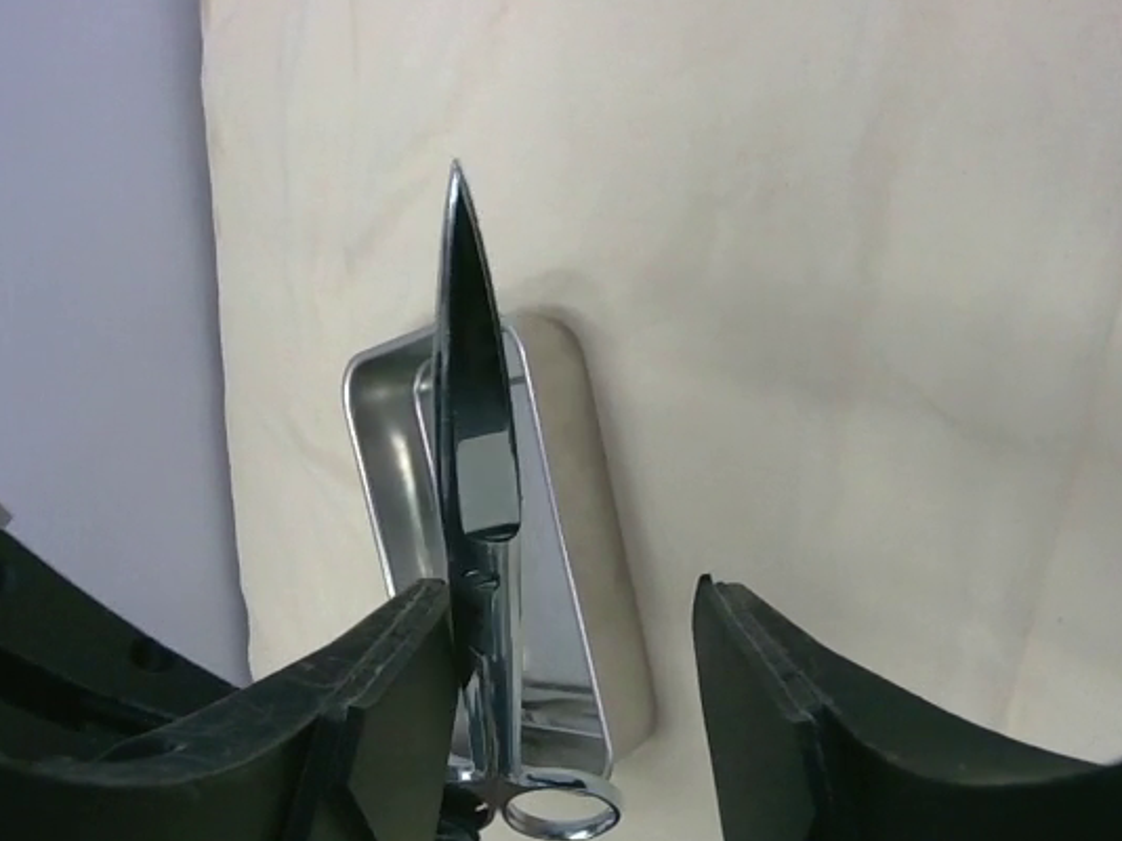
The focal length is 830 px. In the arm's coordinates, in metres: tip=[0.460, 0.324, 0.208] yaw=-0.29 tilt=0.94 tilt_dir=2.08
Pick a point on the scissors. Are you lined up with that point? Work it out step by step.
Scissors: pixel (473, 465)
Where the gripper would land, going straight down: (963, 434)
Error right in the image ≈ -0.012 m
Error up in the image ≈ 0.022 m (measured parallel to the ground, though from here the point appears below the landing spot)
Image right, in the arm's axes = (cos(yaw), sin(yaw)) = (cos(-0.29), sin(-0.29)) = (0.958, -0.286)
Image up, in the arm's axes = (-sin(yaw), cos(yaw)) = (0.286, 0.958)
Move = error right × image right + error up × image up = -0.012 × (0.958, -0.286) + 0.022 × (0.286, 0.958) = (-0.005, 0.025) m
Target = tip + move = (0.460, 0.324) + (-0.005, 0.025) = (0.455, 0.349) m
Length of the move = √((-0.005)² + 0.025²) = 0.025 m
Lined up (within 0.02 m)? 0.025 ≥ 0.02, so no
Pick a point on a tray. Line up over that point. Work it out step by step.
Tray: pixel (585, 528)
Where the gripper would land, going straight down: (963, 434)
Error right in the image ≈ -0.156 m
Error up in the image ≈ -0.065 m
Image right, in the arm's axes = (cos(yaw), sin(yaw)) = (cos(-0.29), sin(-0.29)) = (0.958, -0.286)
Image up, in the arm's axes = (-sin(yaw), cos(yaw)) = (0.286, 0.958)
Move = error right × image right + error up × image up = -0.156 × (0.958, -0.286) + (-0.065) × (0.286, 0.958) = (-0.168, -0.018) m
Target = tip + move = (0.460, 0.324) + (-0.168, -0.018) = (0.292, 0.306) m
Length of the move = √((-0.168)² + (-0.018)²) = 0.169 m
Lined up before moving (within 0.02 m)? 0.169 ≥ 0.02, so no
